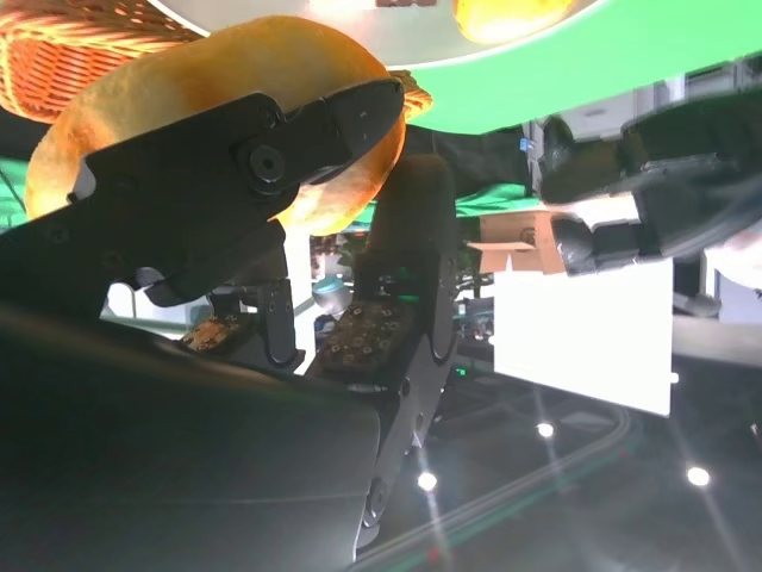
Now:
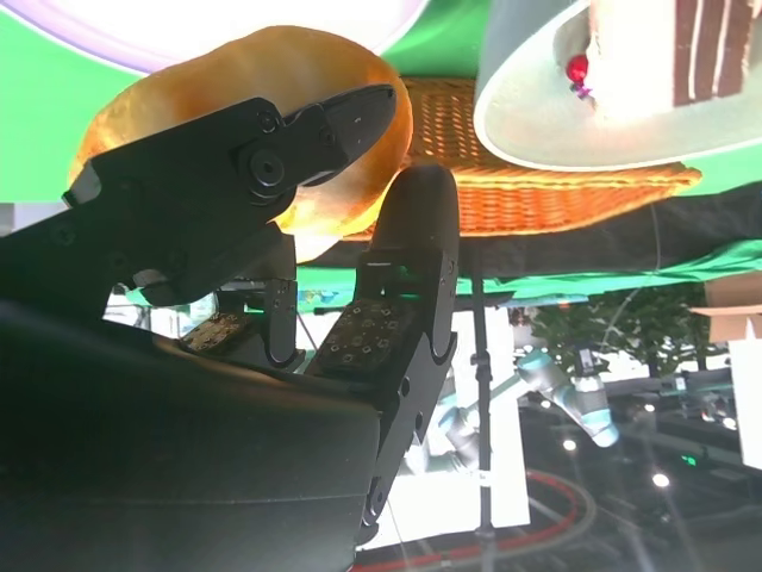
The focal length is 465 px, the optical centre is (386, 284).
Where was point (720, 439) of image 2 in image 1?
[484, 353]
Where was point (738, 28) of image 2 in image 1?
out of view
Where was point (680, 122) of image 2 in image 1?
[391, 26]
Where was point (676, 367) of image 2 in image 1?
[458, 295]
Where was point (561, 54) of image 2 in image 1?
out of view
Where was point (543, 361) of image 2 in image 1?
[336, 286]
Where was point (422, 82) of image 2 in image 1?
out of view
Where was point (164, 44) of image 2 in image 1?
out of view
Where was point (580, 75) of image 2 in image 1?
out of view
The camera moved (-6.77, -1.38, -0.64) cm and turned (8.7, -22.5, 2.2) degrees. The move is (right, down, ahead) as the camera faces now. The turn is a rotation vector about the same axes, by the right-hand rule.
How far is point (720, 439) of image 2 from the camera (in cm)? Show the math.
Same point in image 1: (484, 353)
Lens distortion: small
Without the rotation = (484, 353) rotated by (-8.7, 22.5, -2.2) degrees = (719, 440)
Parallax in x = 719 - 720 = -1 px, too small to triangulate
Depth ~ 451.5 cm
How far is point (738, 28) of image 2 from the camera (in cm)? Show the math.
Same point in image 1: out of view, so can't triangulate
Depth ~ 21.2 cm
